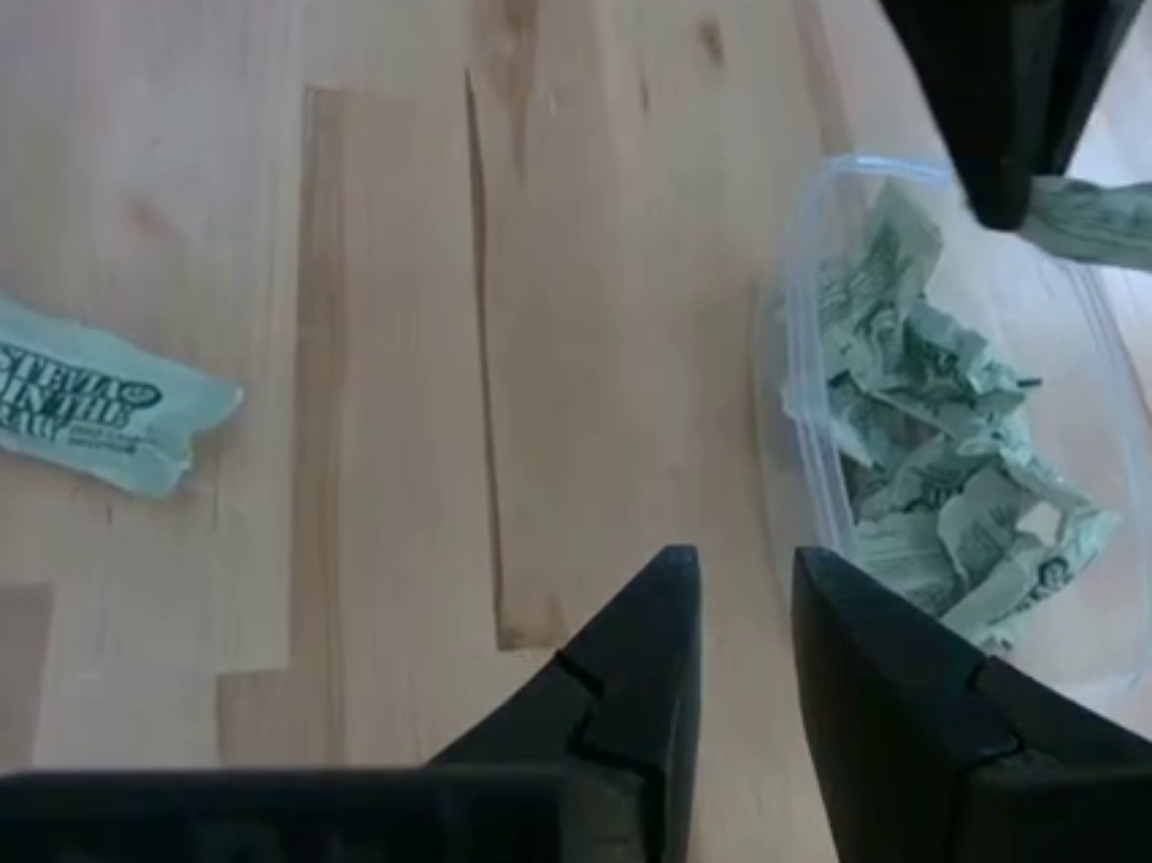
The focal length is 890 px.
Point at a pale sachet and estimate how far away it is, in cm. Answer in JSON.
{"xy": [28, 380], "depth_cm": 18.0}
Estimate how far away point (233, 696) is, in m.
0.178
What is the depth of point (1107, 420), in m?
0.299
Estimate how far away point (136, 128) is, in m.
0.215
